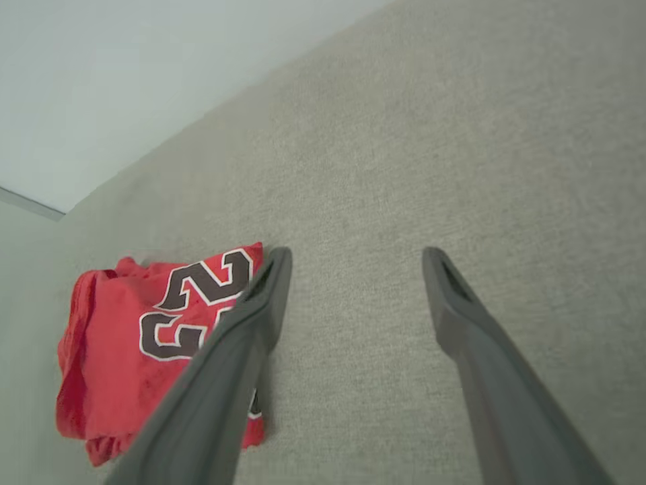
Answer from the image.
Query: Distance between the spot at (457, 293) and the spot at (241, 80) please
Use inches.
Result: 26.8 in.
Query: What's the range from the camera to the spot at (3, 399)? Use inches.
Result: 18.5 in.
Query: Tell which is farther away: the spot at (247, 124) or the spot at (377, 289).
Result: The spot at (247, 124).
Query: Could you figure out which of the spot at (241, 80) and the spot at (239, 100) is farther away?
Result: The spot at (241, 80).
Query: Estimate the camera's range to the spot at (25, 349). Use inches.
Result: 19.2 in.
